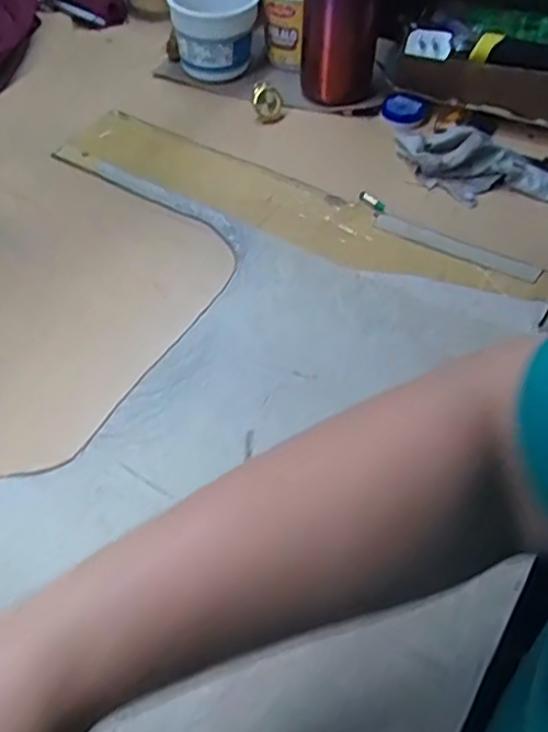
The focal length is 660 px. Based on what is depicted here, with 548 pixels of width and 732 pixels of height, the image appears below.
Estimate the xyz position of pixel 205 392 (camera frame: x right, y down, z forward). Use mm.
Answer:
(-48, 18, 458)

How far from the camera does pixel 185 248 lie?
54.5 cm

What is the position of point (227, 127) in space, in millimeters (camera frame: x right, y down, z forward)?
(-47, -237, 657)

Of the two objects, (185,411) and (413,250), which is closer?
(185,411)

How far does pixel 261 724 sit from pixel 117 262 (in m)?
0.357

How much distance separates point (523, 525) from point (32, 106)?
642 mm

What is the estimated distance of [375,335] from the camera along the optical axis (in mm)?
490

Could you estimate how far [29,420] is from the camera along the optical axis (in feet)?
1.445

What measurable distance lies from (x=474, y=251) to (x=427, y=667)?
31.5 centimetres

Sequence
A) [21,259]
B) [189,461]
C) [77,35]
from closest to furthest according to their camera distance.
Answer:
[189,461], [21,259], [77,35]

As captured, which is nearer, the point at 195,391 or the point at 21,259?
the point at 195,391

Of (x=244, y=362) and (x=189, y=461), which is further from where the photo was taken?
(x=244, y=362)

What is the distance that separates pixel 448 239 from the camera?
539 mm

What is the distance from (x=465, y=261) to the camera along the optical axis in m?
0.535

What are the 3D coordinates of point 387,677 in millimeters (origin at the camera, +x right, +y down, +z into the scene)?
(58, 161, 350)

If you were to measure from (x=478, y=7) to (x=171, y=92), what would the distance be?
311mm

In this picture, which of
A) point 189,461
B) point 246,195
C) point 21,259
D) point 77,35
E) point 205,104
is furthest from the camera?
point 77,35

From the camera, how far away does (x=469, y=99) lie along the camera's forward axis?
666 millimetres

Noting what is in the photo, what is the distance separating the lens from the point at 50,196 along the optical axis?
0.585m

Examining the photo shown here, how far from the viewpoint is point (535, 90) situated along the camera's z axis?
2.009 feet

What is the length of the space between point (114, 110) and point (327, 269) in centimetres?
30.4

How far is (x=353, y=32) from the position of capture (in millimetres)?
636

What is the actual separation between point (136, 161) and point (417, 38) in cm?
28.0
